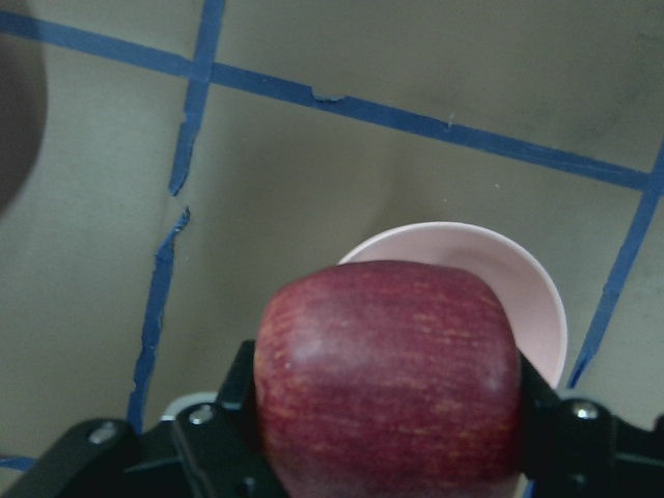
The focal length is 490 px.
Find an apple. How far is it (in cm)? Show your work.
Location: (388, 374)
Opposite edges: (255, 379), (520, 379)
Size in pixels = 520 − 255 = 265 px
True size ≈ 6.5 cm
Depth = focal length × true size / size in pixels = 490 × 6.5 / 265 = 12.0 cm
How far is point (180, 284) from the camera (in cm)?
26.0
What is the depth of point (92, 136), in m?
0.240
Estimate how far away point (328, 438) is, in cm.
11.0
